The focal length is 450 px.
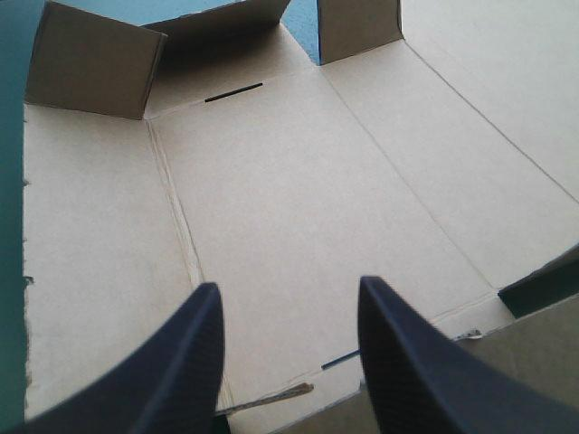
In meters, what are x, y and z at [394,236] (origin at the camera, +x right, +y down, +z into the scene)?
(0.079, 0.030, 0.326)

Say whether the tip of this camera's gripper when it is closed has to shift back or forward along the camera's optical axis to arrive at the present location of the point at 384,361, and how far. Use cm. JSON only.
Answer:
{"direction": "back", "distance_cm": 2.7}

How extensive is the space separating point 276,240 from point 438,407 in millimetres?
271

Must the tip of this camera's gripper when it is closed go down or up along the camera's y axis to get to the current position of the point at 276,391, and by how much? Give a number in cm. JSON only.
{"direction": "down", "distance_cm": 8.5}

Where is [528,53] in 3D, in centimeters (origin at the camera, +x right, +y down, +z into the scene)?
(24.0, -14.0, 44.8)

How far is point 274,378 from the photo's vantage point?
27.0cm

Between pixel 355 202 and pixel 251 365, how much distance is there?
144mm

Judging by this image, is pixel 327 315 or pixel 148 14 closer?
pixel 327 315

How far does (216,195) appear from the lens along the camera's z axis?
0.365 meters

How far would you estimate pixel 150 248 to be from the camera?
0.336 m

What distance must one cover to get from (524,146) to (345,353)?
9.11 inches

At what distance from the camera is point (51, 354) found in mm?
236

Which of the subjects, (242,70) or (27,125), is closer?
(27,125)

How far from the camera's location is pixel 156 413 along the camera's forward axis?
0.064 meters

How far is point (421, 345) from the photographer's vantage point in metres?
0.082

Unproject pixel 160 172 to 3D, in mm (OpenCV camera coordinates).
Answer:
(-108, -19, 388)

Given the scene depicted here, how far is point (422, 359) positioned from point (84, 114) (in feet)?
1.309

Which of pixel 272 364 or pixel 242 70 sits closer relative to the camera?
pixel 272 364

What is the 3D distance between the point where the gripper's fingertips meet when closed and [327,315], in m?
0.181

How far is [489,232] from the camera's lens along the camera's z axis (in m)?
0.322

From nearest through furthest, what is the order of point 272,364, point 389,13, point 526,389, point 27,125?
point 526,389 → point 272,364 → point 27,125 → point 389,13

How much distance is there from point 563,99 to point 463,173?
13.1 centimetres

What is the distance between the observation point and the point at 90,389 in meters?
0.072

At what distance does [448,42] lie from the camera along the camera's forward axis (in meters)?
0.472

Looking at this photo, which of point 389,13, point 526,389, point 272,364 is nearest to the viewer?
point 526,389

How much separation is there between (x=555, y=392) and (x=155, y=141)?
34.9 cm

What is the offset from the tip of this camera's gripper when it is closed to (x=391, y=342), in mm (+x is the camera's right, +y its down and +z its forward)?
(19, -3, -32)
